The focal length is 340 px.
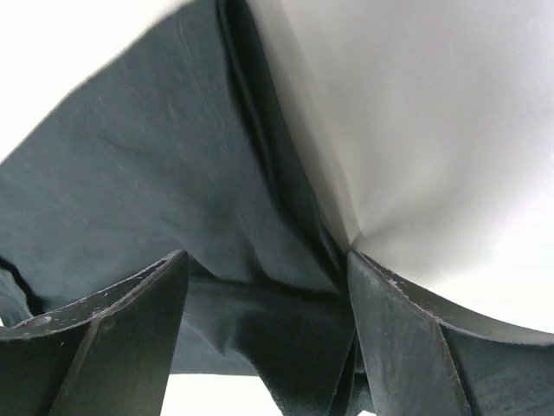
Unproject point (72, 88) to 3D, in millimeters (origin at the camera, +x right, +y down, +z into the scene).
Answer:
(-100, -60, 164)

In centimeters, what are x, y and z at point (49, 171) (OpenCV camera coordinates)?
(-14.3, -2.5, 21.1)

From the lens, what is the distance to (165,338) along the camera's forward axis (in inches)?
4.50

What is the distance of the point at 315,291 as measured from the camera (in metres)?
0.159

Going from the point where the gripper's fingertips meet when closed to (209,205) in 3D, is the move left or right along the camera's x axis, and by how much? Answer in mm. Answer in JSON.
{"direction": "left", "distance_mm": 29}

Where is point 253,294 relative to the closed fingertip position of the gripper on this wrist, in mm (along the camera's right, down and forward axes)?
(-9, 23, 27)

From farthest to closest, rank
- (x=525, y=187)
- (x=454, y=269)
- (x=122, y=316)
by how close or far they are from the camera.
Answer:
(x=454, y=269), (x=525, y=187), (x=122, y=316)

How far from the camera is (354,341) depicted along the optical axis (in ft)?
0.506

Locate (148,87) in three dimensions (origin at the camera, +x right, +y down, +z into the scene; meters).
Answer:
(-0.054, -0.052, 0.141)

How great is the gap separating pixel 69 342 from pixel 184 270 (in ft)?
0.255

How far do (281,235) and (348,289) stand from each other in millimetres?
40

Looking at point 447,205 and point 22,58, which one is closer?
point 447,205

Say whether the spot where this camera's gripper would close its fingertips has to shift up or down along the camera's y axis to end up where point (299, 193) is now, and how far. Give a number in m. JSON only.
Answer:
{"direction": "up", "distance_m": 0.027}

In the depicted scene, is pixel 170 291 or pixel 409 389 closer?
pixel 409 389

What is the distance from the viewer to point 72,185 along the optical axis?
0.209 meters

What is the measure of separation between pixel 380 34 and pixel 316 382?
146 mm

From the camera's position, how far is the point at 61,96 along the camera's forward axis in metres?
0.172

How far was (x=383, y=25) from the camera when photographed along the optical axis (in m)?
0.093

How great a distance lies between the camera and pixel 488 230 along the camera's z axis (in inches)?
4.50

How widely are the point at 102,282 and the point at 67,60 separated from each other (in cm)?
16.9

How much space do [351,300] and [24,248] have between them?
283mm

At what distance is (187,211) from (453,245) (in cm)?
12.1

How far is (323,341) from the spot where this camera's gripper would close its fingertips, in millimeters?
49

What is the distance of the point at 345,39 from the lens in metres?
0.099

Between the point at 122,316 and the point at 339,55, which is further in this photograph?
the point at 339,55

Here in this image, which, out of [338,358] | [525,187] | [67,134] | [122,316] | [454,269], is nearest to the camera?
[122,316]

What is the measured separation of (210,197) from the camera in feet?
0.526
